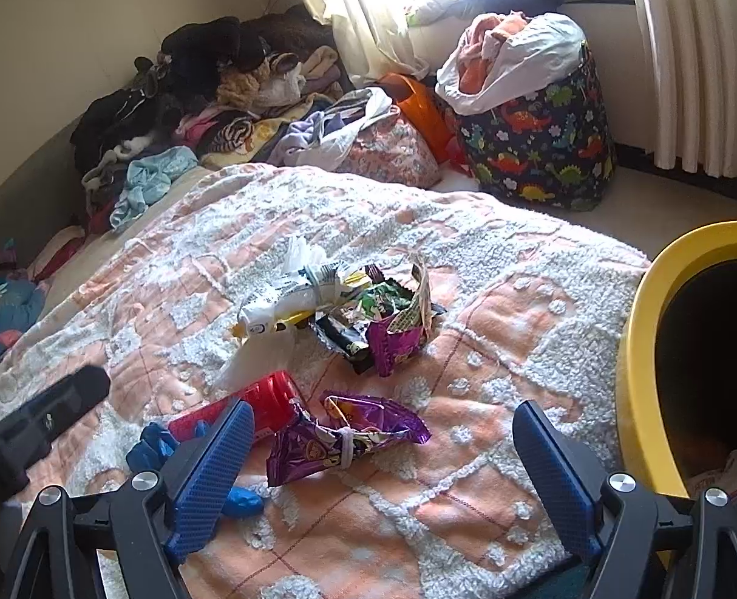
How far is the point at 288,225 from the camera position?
1.268 ft

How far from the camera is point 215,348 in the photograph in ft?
0.953

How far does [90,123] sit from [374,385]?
6.401 feet

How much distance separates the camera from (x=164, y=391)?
27.0 centimetres

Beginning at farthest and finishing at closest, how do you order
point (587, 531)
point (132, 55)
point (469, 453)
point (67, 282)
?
1. point (132, 55)
2. point (67, 282)
3. point (469, 453)
4. point (587, 531)

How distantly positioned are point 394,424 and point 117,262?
683 mm

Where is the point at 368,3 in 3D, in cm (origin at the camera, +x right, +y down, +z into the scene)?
(-1.7, -127.8, 123.9)

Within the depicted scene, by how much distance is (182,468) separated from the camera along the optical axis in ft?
0.247

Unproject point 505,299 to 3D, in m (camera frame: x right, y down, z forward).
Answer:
(0.086, 0.000, 0.225)

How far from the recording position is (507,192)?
3.773 ft

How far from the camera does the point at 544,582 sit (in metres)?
0.127

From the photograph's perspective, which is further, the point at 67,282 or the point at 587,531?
the point at 67,282

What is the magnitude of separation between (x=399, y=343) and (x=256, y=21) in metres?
2.035

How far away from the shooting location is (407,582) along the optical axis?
137mm

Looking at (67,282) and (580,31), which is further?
(67,282)

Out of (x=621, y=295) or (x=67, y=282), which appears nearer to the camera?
(x=621, y=295)

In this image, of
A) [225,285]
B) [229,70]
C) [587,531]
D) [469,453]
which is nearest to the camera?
[587,531]

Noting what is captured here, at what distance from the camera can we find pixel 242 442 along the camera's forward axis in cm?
9.9

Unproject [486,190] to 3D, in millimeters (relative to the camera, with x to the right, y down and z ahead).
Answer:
(426, -398, 1270)

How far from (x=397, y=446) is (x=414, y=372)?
0.144 feet

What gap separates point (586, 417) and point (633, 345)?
4.9cm

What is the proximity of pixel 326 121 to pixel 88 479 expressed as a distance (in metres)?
1.320

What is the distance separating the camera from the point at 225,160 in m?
1.468
